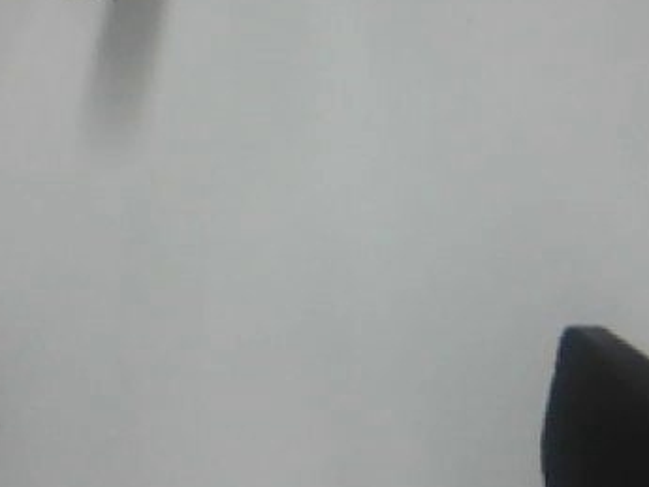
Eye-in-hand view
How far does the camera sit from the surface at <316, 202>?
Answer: 43.8 centimetres.
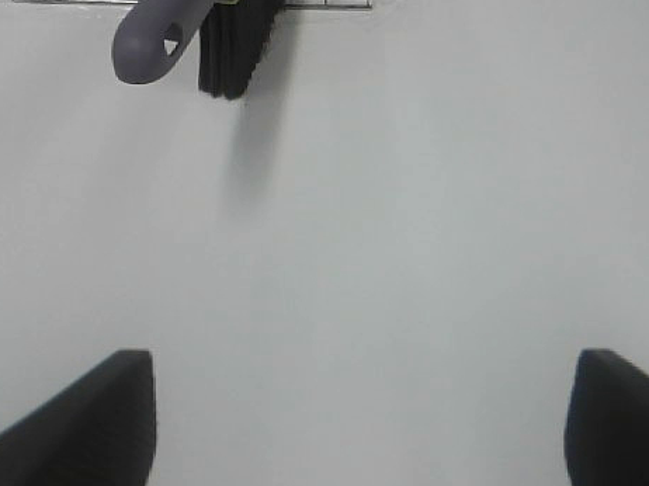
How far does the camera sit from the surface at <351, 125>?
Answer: 50.6 centimetres.
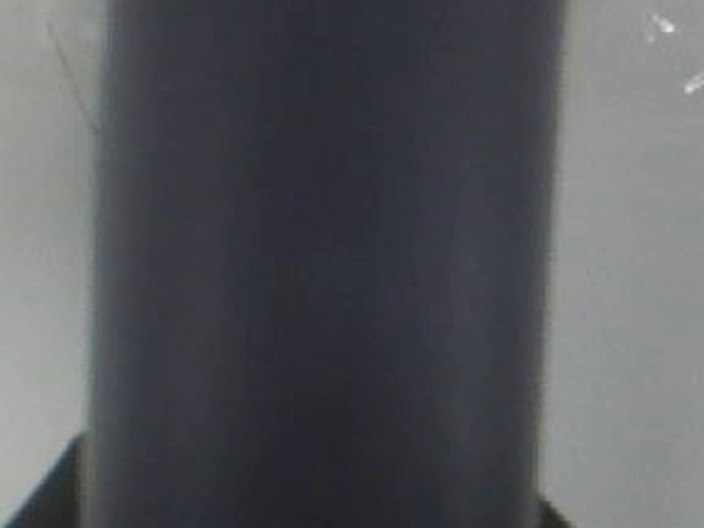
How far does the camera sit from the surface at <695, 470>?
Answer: 20.9 centimetres.
